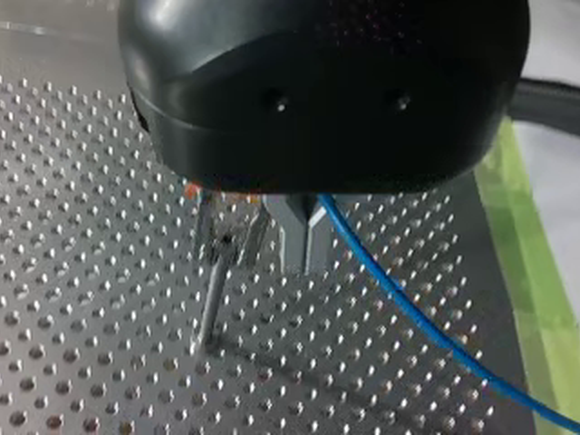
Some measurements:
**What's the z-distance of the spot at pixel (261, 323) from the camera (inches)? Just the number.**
14.5

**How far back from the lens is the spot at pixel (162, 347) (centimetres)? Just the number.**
34.5

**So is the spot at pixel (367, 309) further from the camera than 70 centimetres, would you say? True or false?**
False.

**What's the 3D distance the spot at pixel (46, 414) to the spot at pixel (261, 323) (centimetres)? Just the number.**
14.2

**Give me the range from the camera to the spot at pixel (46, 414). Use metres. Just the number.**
0.307

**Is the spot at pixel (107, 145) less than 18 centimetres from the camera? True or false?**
False.

